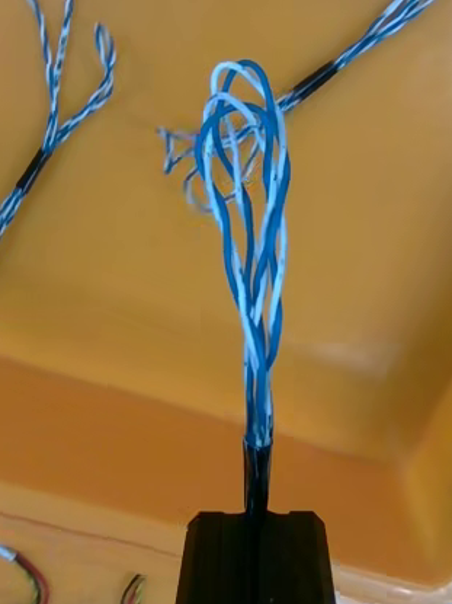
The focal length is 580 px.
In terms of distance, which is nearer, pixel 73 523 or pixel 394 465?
pixel 73 523

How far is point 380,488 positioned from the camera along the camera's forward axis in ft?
0.951

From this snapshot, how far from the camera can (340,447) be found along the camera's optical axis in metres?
0.300

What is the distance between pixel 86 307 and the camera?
263mm

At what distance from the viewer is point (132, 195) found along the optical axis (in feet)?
0.776

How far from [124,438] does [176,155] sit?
0.127m

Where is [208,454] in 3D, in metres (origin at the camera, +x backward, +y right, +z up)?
(-0.273, -0.008, -0.070)

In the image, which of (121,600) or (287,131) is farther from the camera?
(121,600)

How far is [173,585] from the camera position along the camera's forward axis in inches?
13.74

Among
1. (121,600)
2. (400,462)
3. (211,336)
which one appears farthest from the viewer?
(121,600)

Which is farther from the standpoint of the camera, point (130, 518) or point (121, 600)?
point (121, 600)

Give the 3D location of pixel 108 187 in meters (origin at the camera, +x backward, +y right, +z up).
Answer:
(-0.235, -0.048, 0.047)

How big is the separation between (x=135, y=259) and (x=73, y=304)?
0.037 meters

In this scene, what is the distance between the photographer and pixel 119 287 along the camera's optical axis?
258 millimetres

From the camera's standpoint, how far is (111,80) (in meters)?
0.214

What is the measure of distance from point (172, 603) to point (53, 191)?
256 millimetres

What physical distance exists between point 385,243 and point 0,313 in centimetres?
17.4

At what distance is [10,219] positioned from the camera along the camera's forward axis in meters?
0.239

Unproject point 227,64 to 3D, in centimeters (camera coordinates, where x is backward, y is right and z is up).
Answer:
(-20.8, 0.0, 8.9)

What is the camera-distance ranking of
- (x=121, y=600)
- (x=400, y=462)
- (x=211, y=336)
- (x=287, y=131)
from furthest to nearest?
1. (x=121, y=600)
2. (x=400, y=462)
3. (x=211, y=336)
4. (x=287, y=131)

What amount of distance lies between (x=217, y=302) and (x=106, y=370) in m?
0.064

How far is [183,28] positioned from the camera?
205 millimetres

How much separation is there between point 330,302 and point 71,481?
13.1cm
